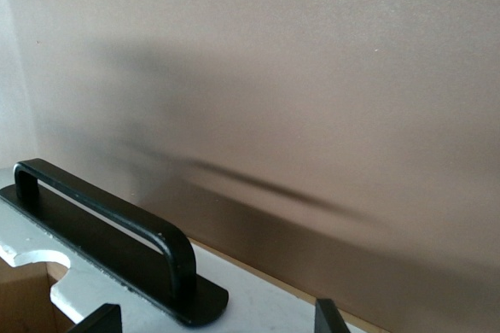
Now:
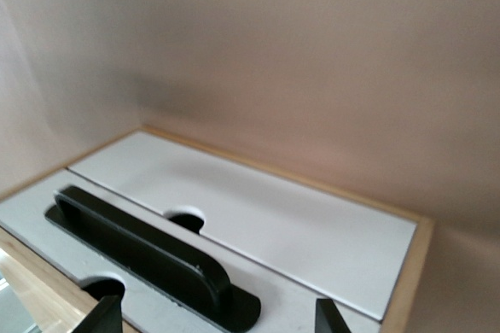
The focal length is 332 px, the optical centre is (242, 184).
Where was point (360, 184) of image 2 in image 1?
[325, 291]
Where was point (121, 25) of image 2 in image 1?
[125, 122]
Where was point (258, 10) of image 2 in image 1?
[242, 130]
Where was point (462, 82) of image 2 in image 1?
[410, 214]
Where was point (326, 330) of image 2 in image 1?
on the gripper
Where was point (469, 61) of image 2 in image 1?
[414, 198]
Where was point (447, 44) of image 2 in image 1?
[395, 182]
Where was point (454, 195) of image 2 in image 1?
[409, 313]
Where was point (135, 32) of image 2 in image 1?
[136, 129]
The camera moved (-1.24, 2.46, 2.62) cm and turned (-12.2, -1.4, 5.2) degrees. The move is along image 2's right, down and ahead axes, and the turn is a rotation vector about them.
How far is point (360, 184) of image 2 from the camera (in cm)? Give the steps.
Match in image 1: (325, 291)
Lens distortion: small
Corrected for the turn = (325, 291) rotated by (12.2, 1.4, -5.2) degrees = (336, 210)
Disparity in y = 210 - 184 = 26 px
Pixels from centre = 210 - 184 = 26 px
Depth = (focal length × move down - pixels from centre × move ahead) / disparity = (332 × 2.46 - 26 × 2.62) / 26 = (816.72 - 68.12) / 26 = 748.6 / 26 = 28.8 cm
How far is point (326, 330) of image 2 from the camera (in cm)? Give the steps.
Match in image 1: it moves with the camera, so can't triangulate
Estimated depth ≈ 12.8 cm
